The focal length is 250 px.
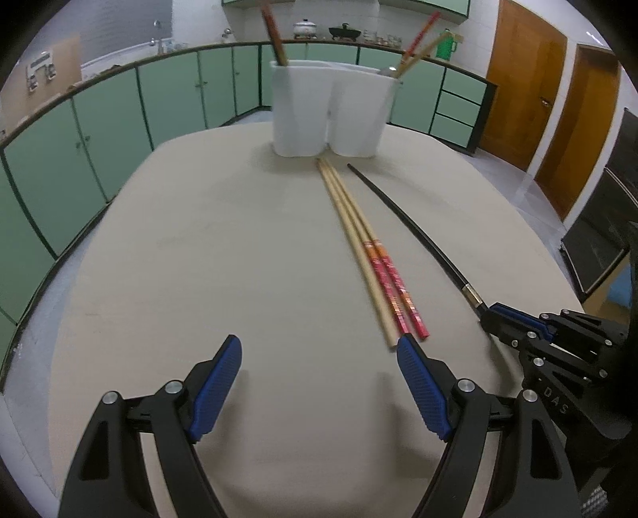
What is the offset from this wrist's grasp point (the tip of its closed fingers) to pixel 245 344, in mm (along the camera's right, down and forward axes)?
(-45, 10, 8)

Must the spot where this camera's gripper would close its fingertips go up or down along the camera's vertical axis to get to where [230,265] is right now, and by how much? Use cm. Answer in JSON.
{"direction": "up", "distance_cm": 3.9}

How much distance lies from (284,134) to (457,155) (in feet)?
1.055

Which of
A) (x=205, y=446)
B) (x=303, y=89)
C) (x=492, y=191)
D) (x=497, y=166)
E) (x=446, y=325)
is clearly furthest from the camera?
(x=497, y=166)

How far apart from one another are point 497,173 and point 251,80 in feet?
7.874

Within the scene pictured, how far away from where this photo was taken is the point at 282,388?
0.125 metres

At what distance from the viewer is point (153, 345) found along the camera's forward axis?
0.130 meters

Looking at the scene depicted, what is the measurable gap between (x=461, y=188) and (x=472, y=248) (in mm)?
126

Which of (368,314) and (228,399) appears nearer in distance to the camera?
(228,399)

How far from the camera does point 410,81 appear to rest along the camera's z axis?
1464 mm

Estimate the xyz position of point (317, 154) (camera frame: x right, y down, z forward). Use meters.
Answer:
(-0.002, -0.153, 0.294)

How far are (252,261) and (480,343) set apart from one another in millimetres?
182

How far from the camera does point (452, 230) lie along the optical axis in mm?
221

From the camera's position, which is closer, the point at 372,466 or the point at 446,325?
the point at 372,466

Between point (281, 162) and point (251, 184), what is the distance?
0.057 m

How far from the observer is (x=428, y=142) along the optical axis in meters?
0.382

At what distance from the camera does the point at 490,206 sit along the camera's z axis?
0.877ft

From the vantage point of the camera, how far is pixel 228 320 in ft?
0.485

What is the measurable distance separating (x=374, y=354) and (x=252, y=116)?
2.431 m

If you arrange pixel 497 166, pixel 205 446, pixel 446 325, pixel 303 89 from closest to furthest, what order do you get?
pixel 205 446
pixel 446 325
pixel 303 89
pixel 497 166

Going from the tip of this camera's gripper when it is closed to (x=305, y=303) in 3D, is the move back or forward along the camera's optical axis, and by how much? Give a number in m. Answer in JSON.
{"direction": "forward", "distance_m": 0.030}

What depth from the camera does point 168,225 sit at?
19.8 centimetres

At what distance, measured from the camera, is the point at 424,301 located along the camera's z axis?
0.167 metres

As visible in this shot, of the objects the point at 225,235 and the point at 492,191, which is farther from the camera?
the point at 492,191

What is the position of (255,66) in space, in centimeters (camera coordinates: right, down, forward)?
(-60.3, -191.8, 163.3)

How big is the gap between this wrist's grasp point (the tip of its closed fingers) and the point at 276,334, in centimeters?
3.0

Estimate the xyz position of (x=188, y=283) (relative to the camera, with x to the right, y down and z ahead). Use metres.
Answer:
(-0.096, 0.009, 0.162)
